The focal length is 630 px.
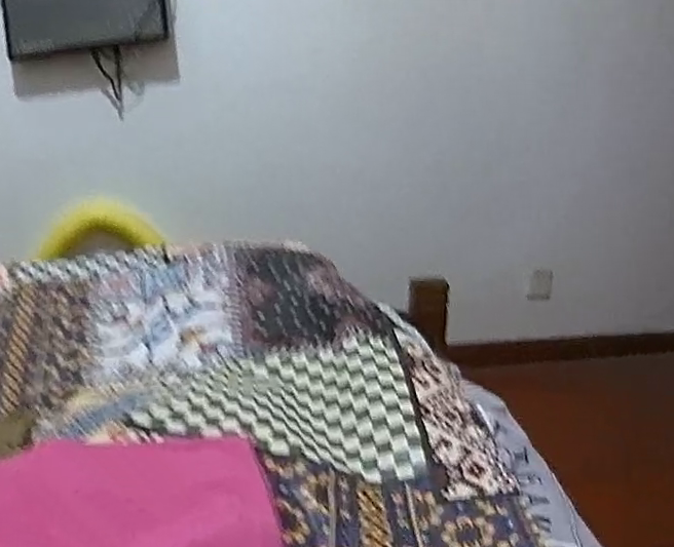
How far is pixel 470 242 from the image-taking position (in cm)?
182.0

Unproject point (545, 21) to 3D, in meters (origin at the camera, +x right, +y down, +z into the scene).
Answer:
(0.631, -0.736, 1.675)

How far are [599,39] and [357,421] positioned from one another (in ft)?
5.361

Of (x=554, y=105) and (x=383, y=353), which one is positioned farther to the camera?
(x=554, y=105)

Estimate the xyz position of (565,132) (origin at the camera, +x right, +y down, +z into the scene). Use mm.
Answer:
(693, -433, 1787)

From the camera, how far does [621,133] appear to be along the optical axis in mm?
1828

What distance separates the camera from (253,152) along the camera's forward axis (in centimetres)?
161.4

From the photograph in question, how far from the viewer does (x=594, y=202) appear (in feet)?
6.147

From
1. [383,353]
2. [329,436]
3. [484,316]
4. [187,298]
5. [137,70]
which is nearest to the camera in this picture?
[329,436]

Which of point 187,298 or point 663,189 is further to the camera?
point 663,189

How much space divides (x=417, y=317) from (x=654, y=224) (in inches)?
50.59

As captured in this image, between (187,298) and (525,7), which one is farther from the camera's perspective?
(525,7)

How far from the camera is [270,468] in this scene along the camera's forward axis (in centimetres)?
49.4

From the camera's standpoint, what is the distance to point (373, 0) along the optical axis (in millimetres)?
1565

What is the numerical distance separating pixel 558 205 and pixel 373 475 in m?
1.515

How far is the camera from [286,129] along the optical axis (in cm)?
161.5

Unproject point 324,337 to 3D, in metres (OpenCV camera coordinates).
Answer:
(-0.014, 0.071, 0.714)

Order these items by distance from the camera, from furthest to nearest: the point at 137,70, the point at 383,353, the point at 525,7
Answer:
the point at 525,7 > the point at 137,70 > the point at 383,353

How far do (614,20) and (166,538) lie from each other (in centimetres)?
192.7

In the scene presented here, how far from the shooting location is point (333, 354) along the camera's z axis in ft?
2.236

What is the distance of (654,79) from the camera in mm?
1801

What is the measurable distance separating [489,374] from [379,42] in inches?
39.56

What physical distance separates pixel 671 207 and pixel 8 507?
212.8 centimetres
